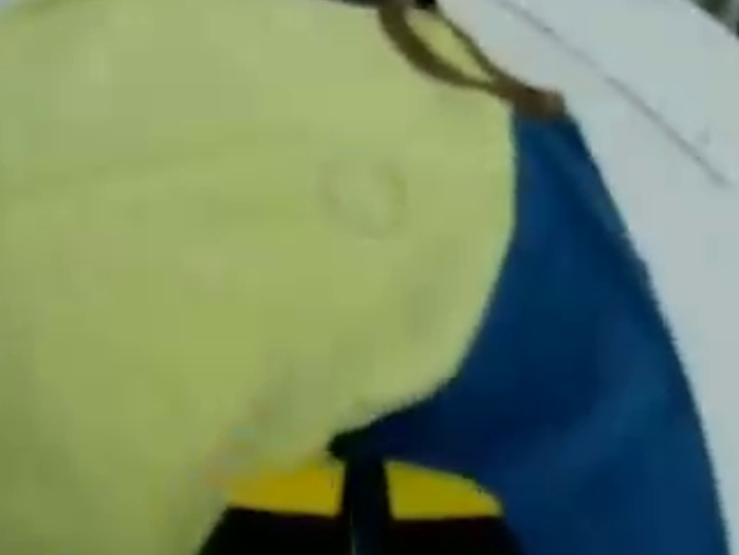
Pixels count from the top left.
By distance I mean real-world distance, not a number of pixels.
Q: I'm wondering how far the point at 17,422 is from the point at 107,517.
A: 3.7 cm
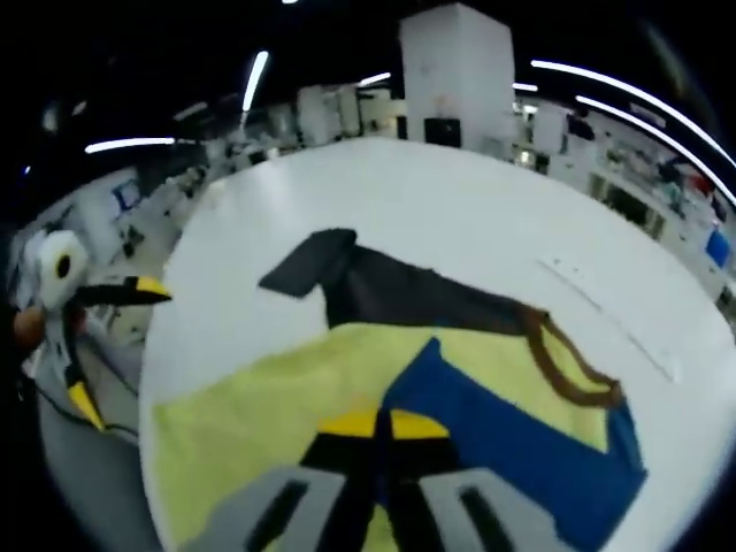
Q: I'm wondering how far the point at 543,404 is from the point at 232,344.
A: 30.2 cm
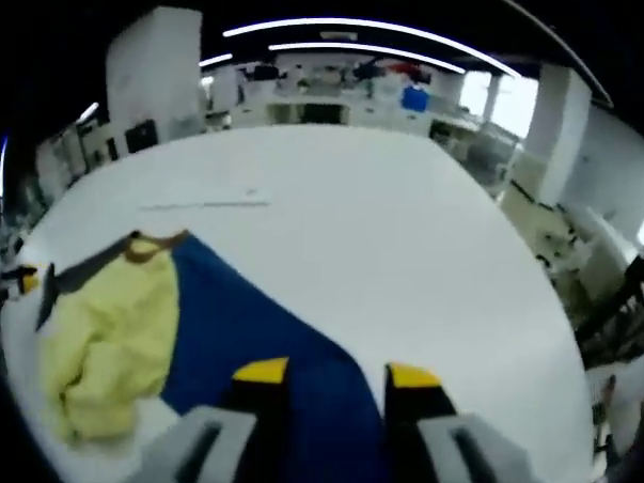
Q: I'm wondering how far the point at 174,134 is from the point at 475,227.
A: 290.6 cm
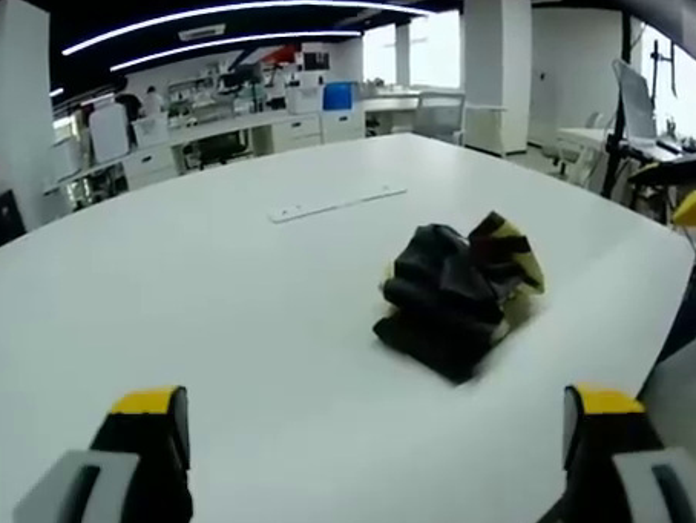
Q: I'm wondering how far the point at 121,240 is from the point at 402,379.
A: 66.6 cm
